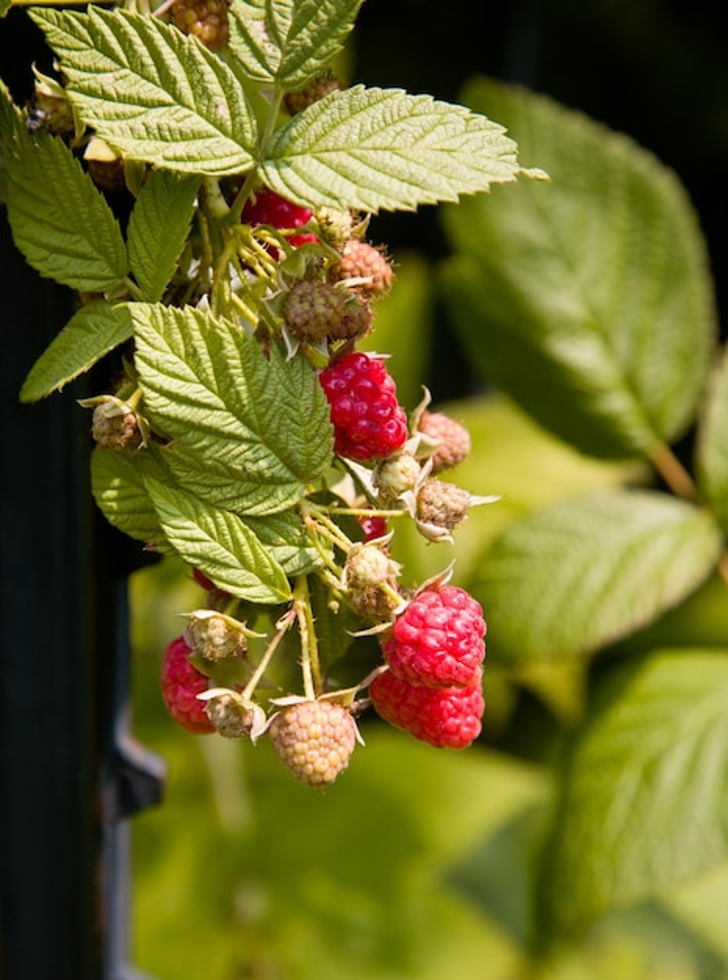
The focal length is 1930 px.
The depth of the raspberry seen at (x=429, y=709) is 34.6 cm.
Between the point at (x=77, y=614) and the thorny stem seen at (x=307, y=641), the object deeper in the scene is the point at (x=77, y=614).
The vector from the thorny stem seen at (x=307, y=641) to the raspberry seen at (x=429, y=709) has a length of 2.8 cm.
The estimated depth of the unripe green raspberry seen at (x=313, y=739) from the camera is 32.9 cm.
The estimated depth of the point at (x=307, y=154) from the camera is 33.2 cm.
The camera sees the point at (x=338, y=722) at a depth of 33.3 cm.
